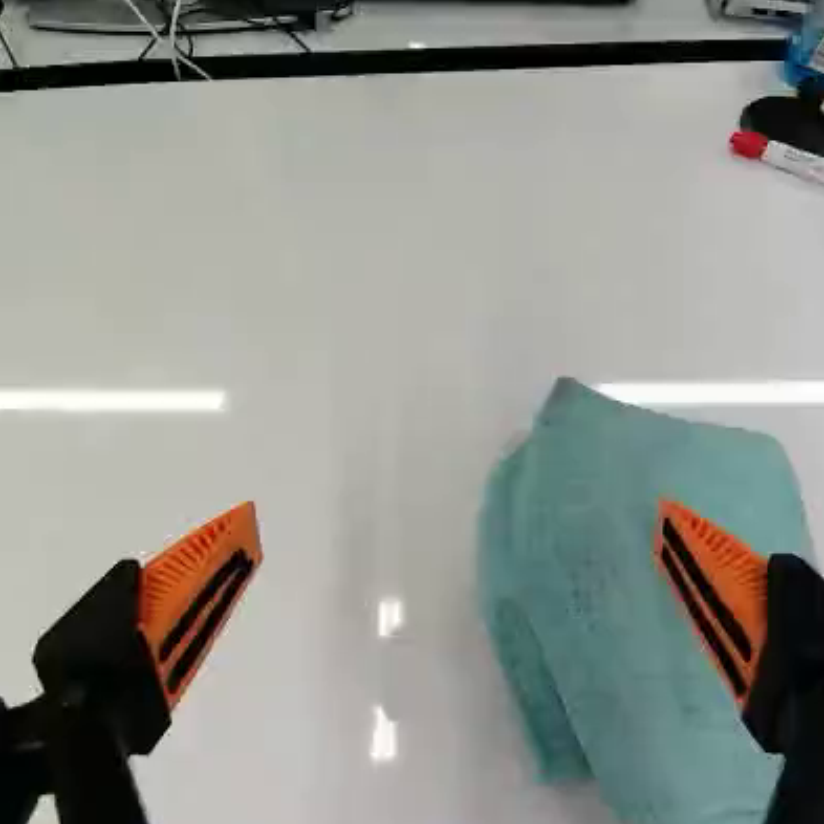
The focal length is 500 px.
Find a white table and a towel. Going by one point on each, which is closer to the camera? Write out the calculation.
White table: pixel (330, 282), depth ~ 38.0 cm
Towel: pixel (600, 573), depth ~ 26.5 cm
Depths: 26.5 < 38.0
Answer: towel
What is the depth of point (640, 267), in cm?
38.1
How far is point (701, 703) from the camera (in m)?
0.25
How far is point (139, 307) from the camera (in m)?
0.37
